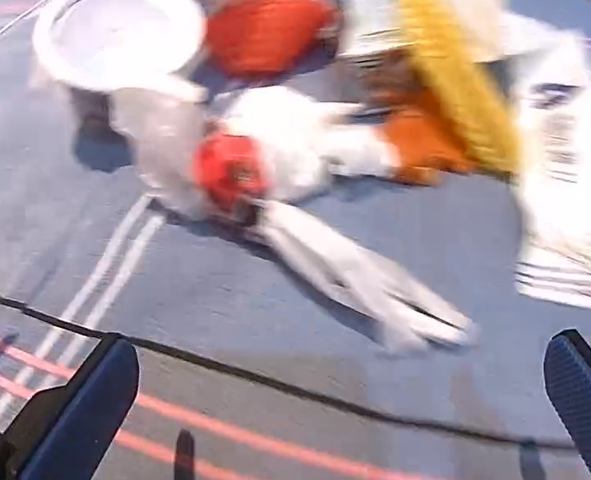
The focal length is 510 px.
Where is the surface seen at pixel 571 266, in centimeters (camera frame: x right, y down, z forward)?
(11.2, 1.3, 18.5)

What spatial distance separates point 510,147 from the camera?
0.226m

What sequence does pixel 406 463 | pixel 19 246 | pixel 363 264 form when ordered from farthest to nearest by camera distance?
pixel 19 246, pixel 363 264, pixel 406 463

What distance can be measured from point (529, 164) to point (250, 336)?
0.528ft

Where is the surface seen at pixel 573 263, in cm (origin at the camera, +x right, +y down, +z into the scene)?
(11.3, 1.1, 18.6)

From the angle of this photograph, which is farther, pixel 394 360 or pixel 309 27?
pixel 309 27

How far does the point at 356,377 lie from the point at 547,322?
0.077m

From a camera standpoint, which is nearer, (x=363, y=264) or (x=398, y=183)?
(x=363, y=264)

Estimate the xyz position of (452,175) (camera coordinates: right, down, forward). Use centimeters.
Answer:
(7.8, -3.2, 24.1)

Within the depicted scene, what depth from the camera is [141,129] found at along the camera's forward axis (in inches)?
7.54

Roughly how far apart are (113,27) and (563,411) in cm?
29.3

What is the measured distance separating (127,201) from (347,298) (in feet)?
0.410

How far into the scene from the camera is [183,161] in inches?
7.51

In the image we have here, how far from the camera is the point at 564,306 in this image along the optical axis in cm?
17.8

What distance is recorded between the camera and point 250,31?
0.960 feet

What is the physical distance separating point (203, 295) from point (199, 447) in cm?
6.2

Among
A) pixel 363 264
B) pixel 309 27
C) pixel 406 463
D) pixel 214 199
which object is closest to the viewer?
pixel 406 463

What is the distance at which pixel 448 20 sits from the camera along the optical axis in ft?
0.719

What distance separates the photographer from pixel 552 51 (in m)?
0.299

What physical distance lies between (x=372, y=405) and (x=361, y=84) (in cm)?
18.1

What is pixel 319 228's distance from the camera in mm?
176

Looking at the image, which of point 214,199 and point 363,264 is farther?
point 214,199

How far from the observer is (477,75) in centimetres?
21.7
